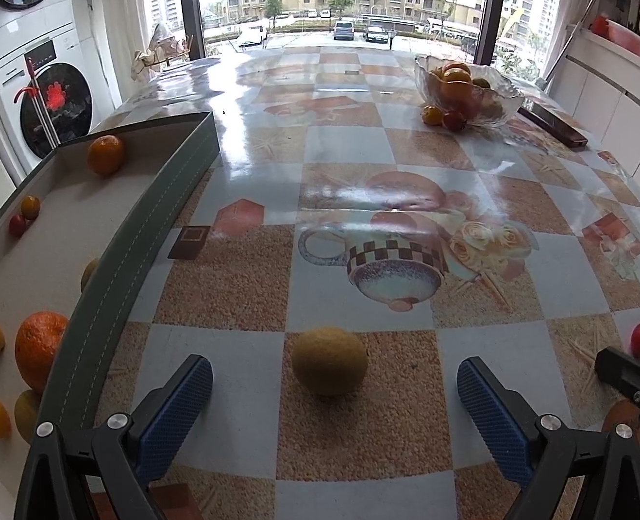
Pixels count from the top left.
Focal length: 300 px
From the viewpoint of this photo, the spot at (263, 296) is 13.6 cm away.
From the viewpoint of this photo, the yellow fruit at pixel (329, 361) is 9.4 cm away.
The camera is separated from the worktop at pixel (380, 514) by 7.5 cm.
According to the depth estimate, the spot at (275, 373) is 11.2 cm from the camera.
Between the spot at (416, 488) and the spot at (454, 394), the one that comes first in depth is the spot at (416, 488).
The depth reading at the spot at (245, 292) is 13.7 cm.
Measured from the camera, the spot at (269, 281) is 14.1 cm away.
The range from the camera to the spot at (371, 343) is 11.9 cm.
